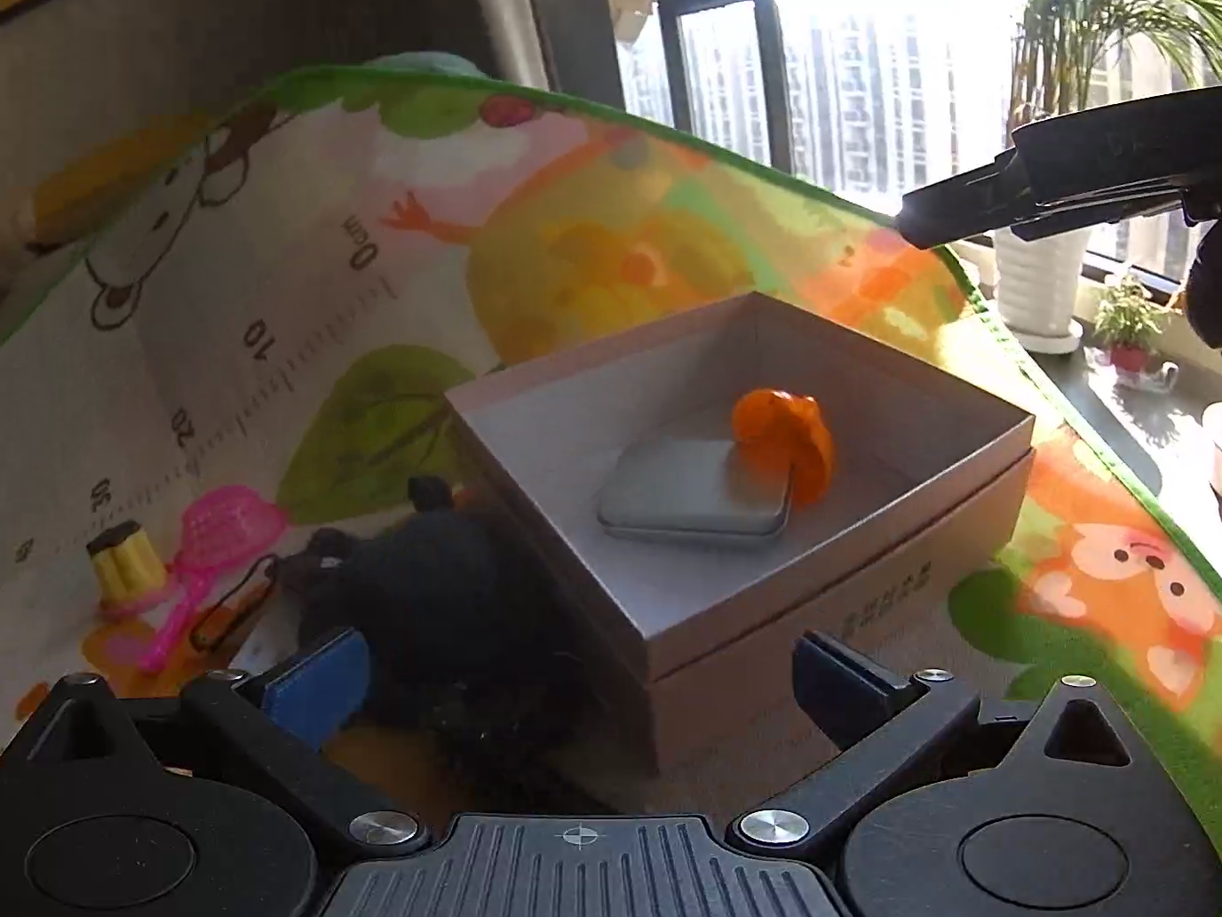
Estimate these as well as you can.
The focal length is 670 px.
### Would a camera move just long enough to touch the pink toy strainer be too short to touch the black plush toy?
no

### Turned a quarter turn counterclockwise, would the pink toy strainer sit above the orange toy cup in the picture?
no

### Trimming one side off the image so that the pink toy strainer stays in, which side goes, the right or left?
right

### To check whether a tray fits between them, you run a ruler from the black plush toy toward the orange toy cup. Which way in the picture does it point, right or left?
right

